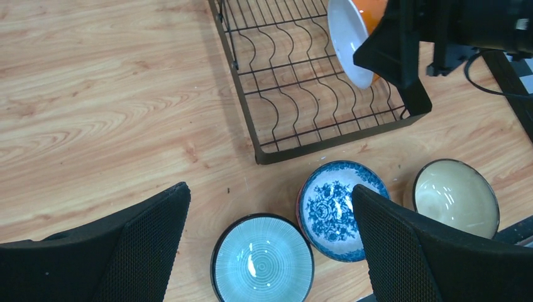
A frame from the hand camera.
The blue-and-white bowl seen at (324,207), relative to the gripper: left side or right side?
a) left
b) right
b

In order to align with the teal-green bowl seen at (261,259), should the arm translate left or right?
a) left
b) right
a

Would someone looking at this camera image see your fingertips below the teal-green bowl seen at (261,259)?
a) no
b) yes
a

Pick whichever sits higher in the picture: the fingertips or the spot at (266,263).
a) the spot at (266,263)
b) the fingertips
b

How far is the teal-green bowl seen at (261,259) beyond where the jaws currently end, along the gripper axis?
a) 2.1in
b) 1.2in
b

